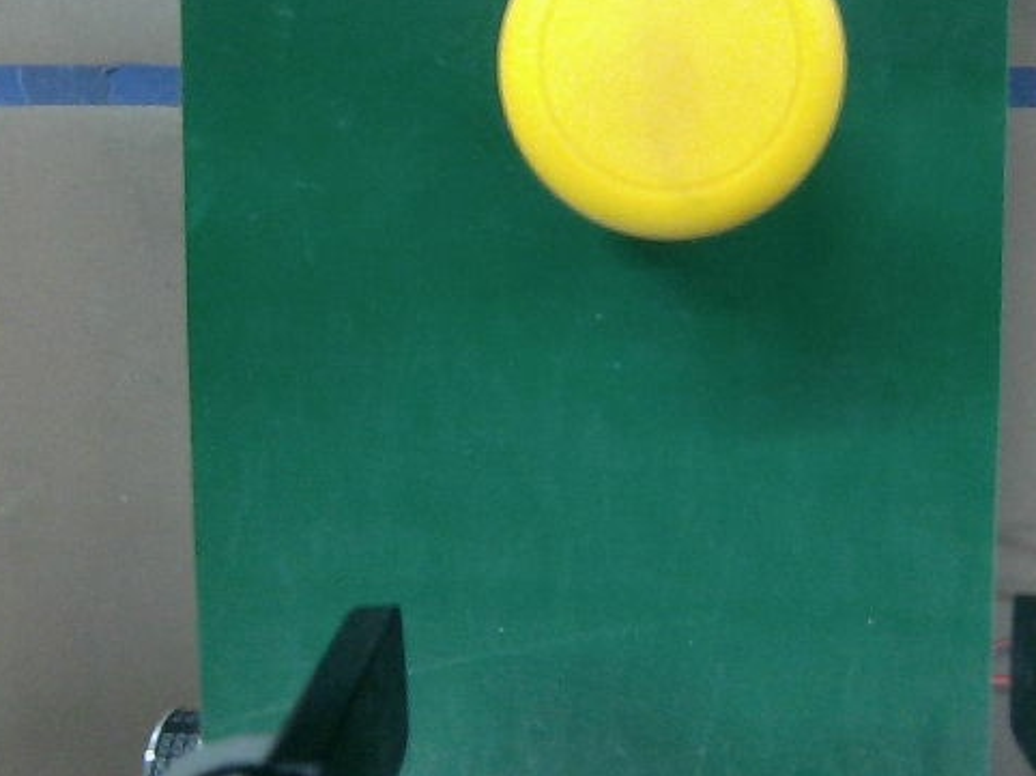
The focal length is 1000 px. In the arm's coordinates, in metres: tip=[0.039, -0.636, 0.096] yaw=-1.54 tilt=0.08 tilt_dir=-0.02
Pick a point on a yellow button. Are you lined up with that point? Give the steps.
Yellow button: at (671, 63)
Spot straight below the gripper: (691, 567)
Error right in the image ≈ -0.003 m
Error up in the image ≈ 0.085 m
Image right, in the arm's axes = (cos(yaw), sin(yaw)) = (cos(-1.54), sin(-1.54)) = (0.031, -1.000)
Image up, in the arm's axes = (-sin(yaw), cos(yaw)) = (1.000, 0.031)
Move = error right · image right + error up · image up = -0.003 · (0.031, -1.000) + 0.085 · (1.000, 0.031) = (0.085, 0.006) m
New position = tip + move = (0.039, -0.636) + (0.085, 0.006) = (0.124, -0.630) m
Distance to move = √(0.085² + 0.006²) = 0.085 m
Lined up (within 0.02 m)? 0.085 ≥ 0.02, so no
